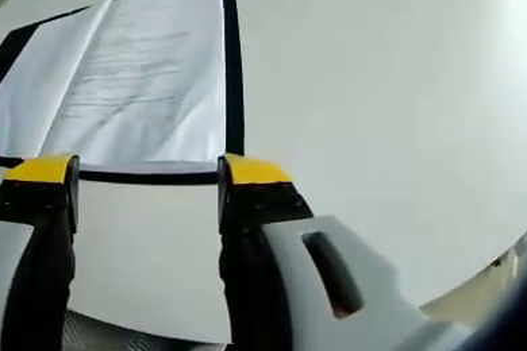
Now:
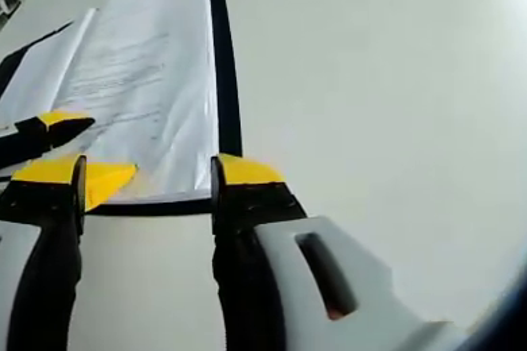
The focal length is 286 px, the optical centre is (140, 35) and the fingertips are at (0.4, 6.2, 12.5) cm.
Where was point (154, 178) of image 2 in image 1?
[169, 150]
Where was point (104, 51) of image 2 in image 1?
[122, 39]
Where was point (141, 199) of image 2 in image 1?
[152, 166]
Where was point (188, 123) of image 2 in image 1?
[200, 108]
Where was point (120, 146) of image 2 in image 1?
[136, 122]
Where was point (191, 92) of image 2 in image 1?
[203, 84]
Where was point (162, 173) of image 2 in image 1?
[176, 146]
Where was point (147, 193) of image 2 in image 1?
[162, 163]
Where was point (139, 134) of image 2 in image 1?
[155, 113]
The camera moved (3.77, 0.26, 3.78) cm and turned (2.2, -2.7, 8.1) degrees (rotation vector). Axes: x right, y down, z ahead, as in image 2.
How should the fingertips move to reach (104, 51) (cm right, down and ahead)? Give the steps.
Match in image 1: (122, 39)
Lens distortion: small
With the camera's turn undone = (122, 39) rotated by (-2.2, 2.7, -8.1) degrees = (137, 51)
Shift in x = 137 − 104 = 33 px
Pixels from centre = 137 − 140 = -3 px
Depth = (focal length × move right − pixels from centre × move ahead) / shift = (286 × 3.77 − (-3) × 3.78) / 33 = (1078.22 − (-11.34)) / 33 = 1089.56 / 33 = 33.0 cm
Right of the camera = (x − centre x) × depth / focal length = (104 − 140) × 33.0 / 286 = -4.2 cm
Down from the camera = (y − centre y) × depth / focal length = (51 − 35) × 33.0 / 286 = 1.8 cm
From the fingertips = (right, down, depth) − fingertips = (-4.2, 1.8, 33.0) − (0.4, 6.2, 12.5) = (-4.6, -4.4, 20.5) cm
Between the fingers? no
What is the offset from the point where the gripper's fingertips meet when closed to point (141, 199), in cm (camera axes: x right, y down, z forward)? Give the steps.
Match in image 1: (152, 166)
Lens distortion: too large to triangulate
Depth by eye ≈ 16.4 cm
Right of the camera ≈ 0.0 cm
Down from the camera ≈ 10.6 cm
From the fingertips = (right, down, depth) − fingertips = (0.0, 10.6, 16.4) − (0.4, 6.2, 12.5) = (-0.4, 4.4, 3.9) cm
Between the fingers? no
